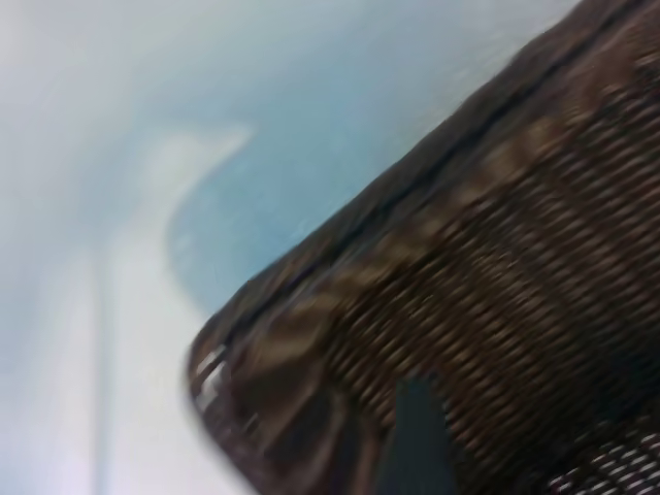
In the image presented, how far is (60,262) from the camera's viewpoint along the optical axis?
0.663 feet

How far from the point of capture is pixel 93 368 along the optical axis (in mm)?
208

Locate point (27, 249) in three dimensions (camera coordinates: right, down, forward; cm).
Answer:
(-11.6, 0.6, 20.2)

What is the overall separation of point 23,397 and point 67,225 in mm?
72

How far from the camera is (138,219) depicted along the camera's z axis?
20.0 centimetres

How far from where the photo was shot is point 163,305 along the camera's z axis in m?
0.203

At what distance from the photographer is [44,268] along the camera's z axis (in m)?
0.203

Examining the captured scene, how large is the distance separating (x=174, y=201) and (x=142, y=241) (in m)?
0.020

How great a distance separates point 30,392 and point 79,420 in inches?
0.86

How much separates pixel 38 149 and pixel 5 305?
6.1 cm

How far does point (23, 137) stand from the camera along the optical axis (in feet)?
0.645

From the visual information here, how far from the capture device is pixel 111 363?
208mm

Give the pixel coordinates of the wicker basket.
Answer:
(495,259)

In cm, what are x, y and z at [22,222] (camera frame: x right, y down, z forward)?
(-11.7, -0.4, 20.0)

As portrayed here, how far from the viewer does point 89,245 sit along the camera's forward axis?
20.1 cm
